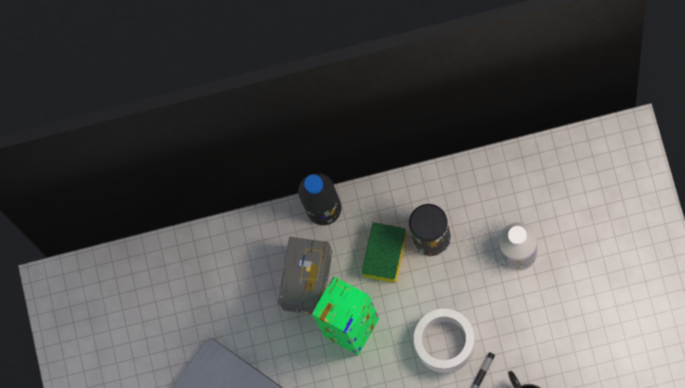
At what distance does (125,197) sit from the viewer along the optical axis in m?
4.28

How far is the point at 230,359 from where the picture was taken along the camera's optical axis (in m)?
4.06

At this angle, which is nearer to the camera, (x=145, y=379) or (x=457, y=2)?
(x=145, y=379)

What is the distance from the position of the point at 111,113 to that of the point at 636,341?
38.49 inches

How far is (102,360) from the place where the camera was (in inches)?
161.22

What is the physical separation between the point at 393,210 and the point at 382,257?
10.2cm

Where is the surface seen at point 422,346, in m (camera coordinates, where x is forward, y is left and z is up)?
(4.000, -0.136, -0.260)

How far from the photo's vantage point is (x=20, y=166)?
3.96 meters

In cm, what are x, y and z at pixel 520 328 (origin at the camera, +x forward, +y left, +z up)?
(404.0, -30.7, -23.2)

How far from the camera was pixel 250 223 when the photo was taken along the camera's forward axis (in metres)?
4.13

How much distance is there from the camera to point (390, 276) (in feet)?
13.26

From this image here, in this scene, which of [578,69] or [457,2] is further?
[457,2]

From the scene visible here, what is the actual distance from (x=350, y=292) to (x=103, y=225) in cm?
72.1

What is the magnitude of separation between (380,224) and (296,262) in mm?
163

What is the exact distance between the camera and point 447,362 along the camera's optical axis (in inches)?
157.03

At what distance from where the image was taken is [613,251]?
4.06m

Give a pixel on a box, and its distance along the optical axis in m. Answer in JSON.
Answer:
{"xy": [346, 315], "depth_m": 3.866}
